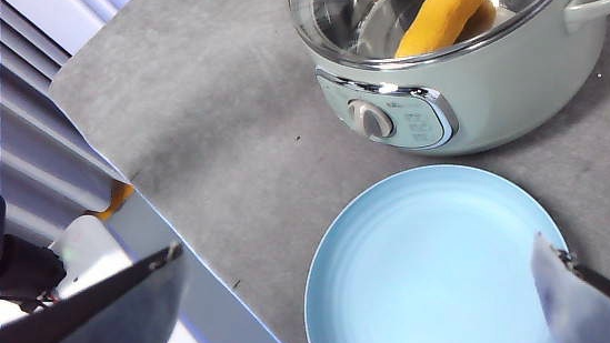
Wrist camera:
In the camera image, which side of the plate at (x=433, y=295) is the gripper on: left or right?
Options: left | right
left
In the photo, does the corn at (x=445, y=7) need to be moved right or left to come in line with the stationary gripper?
Options: left | right
left
quick one: in the image, would the corn at (x=445, y=7) go down or up to get to the plate at (x=433, y=295)?
Options: up | down
down
